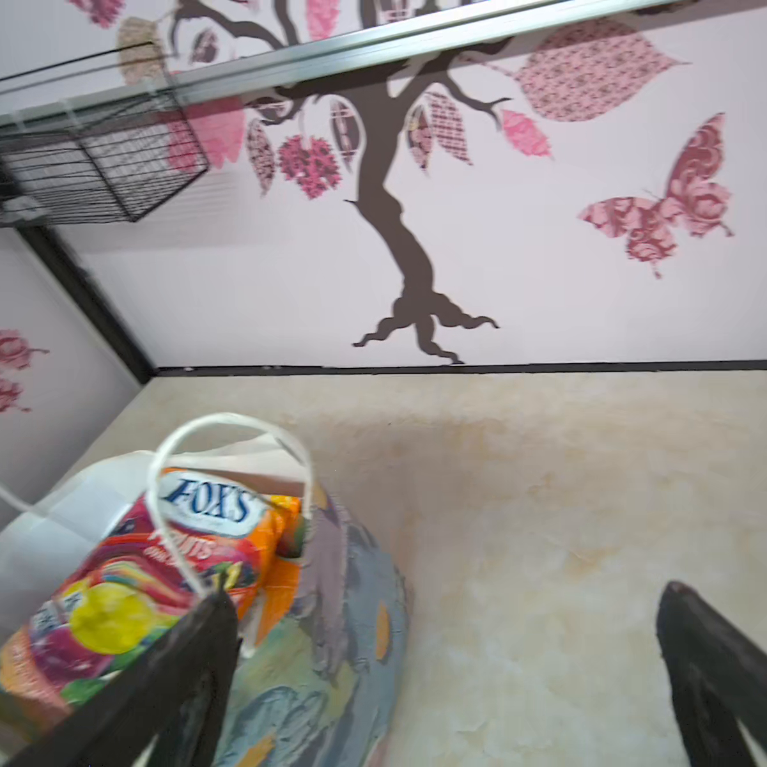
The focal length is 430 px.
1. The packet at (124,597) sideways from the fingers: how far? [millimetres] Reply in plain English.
The TCP must translate sideways to align with the packet at (124,597), by 170 millimetres left.
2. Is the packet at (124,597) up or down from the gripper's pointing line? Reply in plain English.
For pointing at the packet at (124,597), the required vertical shift in the end effector's frame is down.
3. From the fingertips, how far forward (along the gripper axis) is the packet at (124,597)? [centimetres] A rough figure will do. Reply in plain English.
The fingertips would come level with the packet at (124,597) after a forward move of 9 centimetres.
